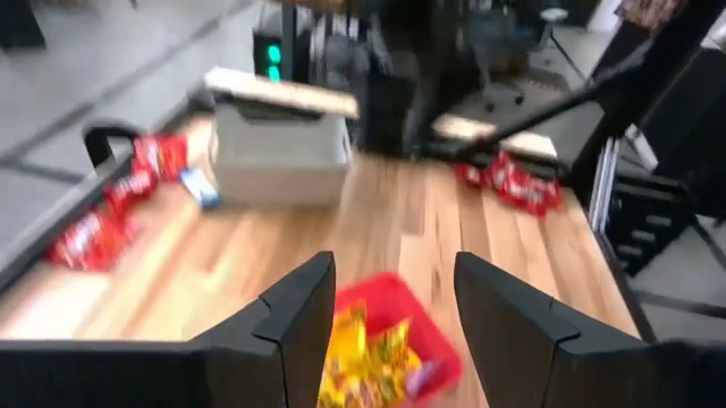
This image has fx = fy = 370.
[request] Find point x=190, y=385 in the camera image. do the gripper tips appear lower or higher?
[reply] Higher.
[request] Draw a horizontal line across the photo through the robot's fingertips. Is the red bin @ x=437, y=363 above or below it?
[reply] Below.
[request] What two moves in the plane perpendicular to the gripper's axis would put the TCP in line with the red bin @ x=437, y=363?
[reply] 5.9 cm right, then 20.7 cm down.
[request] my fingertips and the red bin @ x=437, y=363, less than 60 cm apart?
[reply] Yes.
